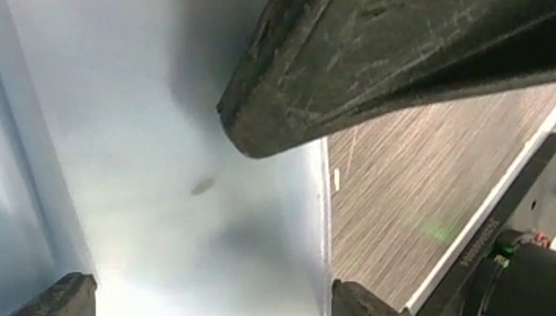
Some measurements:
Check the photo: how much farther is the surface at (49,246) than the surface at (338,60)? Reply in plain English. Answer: I'd say 1.6 inches.
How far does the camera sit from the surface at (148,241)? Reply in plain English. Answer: 5.5 inches.
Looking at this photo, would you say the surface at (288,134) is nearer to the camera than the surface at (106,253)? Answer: yes
